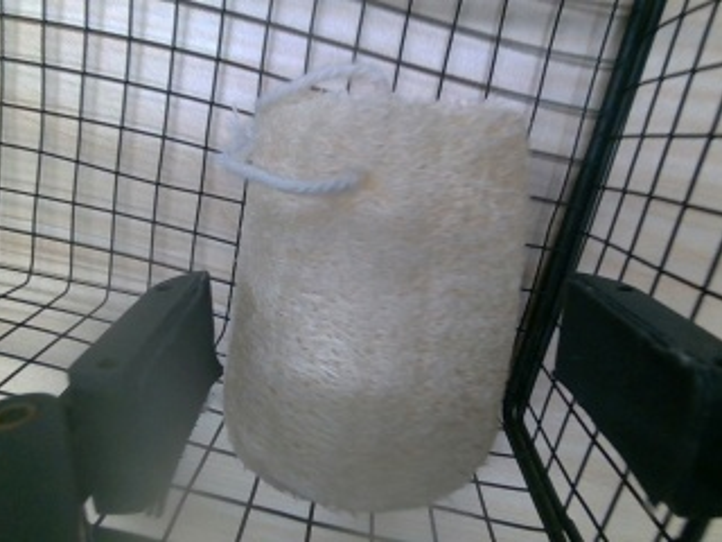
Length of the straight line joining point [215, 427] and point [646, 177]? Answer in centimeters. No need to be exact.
16 centimeters.
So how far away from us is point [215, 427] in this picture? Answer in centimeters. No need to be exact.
17 centimeters.
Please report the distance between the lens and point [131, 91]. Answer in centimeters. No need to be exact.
14 centimeters.
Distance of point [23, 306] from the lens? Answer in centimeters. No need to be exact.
16 centimeters.
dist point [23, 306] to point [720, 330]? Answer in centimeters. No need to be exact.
22 centimeters.
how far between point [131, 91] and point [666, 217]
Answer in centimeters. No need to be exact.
16 centimeters.
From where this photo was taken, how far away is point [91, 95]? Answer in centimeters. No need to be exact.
14 centimeters.
